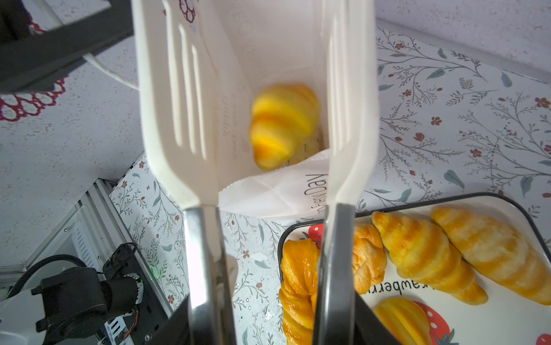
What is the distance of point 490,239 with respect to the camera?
0.240 metres

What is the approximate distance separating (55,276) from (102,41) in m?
0.362

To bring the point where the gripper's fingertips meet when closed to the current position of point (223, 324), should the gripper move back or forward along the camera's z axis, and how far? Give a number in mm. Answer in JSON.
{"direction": "back", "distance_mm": 35}

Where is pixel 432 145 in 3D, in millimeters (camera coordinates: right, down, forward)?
(275, -36, 333)

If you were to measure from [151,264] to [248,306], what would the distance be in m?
0.234

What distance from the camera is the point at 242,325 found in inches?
12.92

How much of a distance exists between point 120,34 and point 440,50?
51.8 cm

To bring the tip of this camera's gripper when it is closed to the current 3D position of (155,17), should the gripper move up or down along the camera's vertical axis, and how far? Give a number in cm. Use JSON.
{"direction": "up", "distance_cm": 9.8}

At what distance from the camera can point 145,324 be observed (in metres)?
0.362

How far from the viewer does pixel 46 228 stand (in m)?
0.505

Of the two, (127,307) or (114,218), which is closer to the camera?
(127,307)

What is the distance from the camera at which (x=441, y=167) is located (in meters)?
0.319

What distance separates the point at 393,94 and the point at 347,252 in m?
0.413

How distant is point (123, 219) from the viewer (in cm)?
46.6

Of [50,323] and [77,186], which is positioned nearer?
[50,323]

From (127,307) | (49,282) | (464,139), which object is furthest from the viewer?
(127,307)

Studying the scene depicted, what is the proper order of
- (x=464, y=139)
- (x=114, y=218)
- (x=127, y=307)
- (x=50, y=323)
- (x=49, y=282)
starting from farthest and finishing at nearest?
(x=114, y=218), (x=127, y=307), (x=464, y=139), (x=49, y=282), (x=50, y=323)

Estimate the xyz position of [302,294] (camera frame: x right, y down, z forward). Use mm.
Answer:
(42, 174, 282)

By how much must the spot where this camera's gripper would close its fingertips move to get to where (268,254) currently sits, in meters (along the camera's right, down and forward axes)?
(-0.008, 0.097, 0.257)

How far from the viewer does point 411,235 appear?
0.857 feet

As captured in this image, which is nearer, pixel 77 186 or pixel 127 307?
pixel 127 307

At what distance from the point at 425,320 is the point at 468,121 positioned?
0.304m

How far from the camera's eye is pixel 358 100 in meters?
0.060

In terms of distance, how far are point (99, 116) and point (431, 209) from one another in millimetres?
699

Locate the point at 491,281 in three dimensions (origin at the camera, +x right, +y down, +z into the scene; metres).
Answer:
(0.294, 0.143, 0.260)

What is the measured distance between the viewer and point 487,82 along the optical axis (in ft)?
1.112

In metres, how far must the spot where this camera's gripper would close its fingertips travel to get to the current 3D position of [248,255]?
0.289
